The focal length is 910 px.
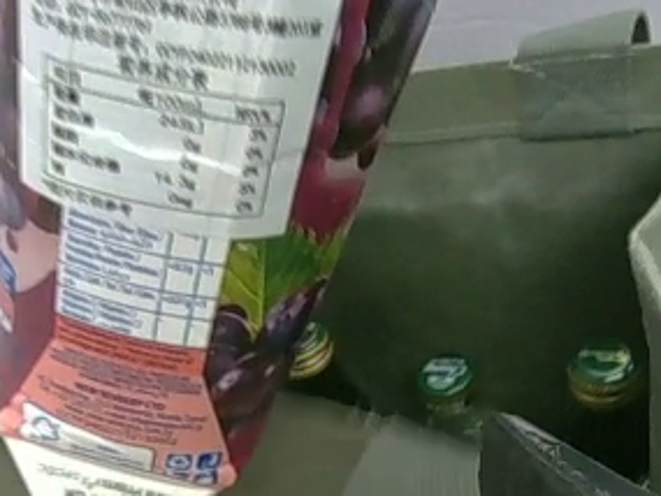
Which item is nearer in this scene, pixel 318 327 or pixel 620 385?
pixel 620 385

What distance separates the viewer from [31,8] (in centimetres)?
13.6

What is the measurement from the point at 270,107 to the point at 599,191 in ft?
0.765

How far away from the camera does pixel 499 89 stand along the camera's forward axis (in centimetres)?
34.8

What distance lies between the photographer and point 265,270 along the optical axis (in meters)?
0.161

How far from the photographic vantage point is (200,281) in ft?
0.526

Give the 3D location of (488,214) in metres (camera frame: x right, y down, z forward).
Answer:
(0.062, -0.013, 0.374)

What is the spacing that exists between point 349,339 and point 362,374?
2.6 centimetres

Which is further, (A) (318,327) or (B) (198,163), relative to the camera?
(A) (318,327)

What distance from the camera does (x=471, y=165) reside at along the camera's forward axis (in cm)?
36.6

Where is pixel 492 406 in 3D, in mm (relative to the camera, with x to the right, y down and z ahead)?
(75, 75, 432)

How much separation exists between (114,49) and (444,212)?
255mm

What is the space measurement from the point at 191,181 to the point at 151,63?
0.070 feet

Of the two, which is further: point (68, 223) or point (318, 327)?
point (318, 327)

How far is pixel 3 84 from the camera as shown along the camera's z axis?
144 millimetres

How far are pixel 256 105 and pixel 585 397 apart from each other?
263 millimetres

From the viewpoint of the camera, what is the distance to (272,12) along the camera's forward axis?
13.5 cm

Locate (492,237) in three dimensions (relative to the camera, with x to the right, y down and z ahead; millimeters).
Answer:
(65, -4, 381)

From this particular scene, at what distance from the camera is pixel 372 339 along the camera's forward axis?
17.83 inches

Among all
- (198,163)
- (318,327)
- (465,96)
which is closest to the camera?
(198,163)

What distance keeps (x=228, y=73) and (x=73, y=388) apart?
0.226 ft

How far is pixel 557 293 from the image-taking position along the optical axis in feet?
1.264

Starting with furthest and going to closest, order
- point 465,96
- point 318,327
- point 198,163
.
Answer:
point 318,327
point 465,96
point 198,163
